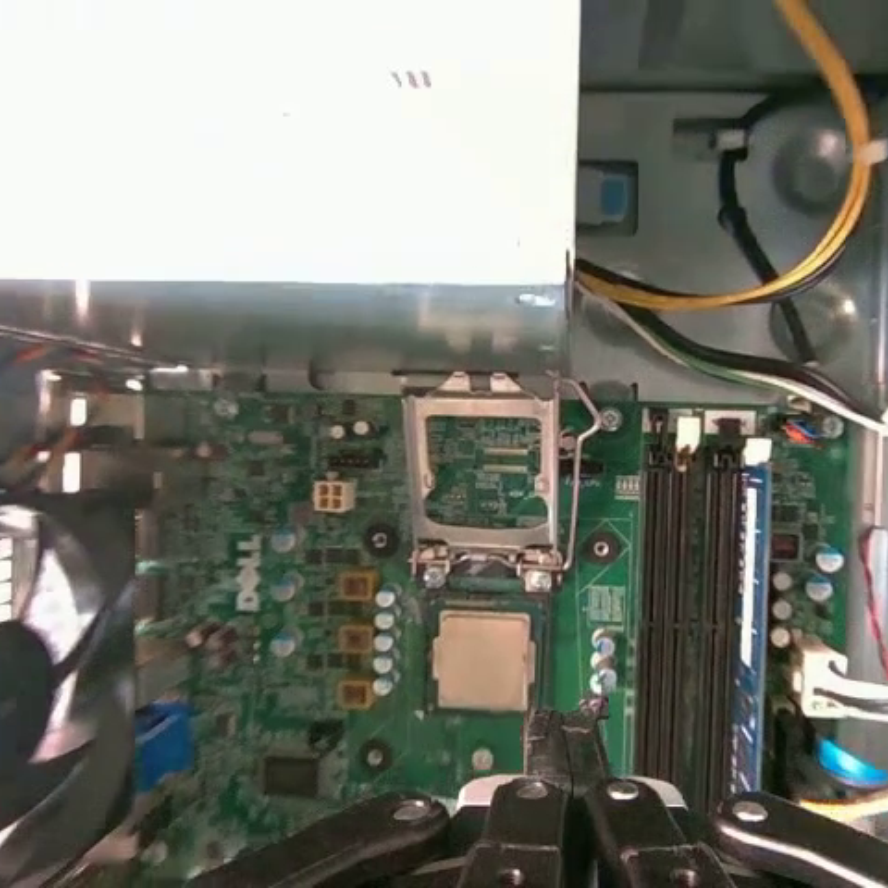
- Taking depth into account, what's the distance between the black fan near x=2, y=687 and the green motherboard near x=282, y=557 in cm? No need to be exact. Just the number.
= 10
- For a two-finger grasp, how wide is the cpu in cm? No need to be exact. Just the number.
= 3
- Which is closer to the camera if you compare the black fan and the green motherboard?
= black fan
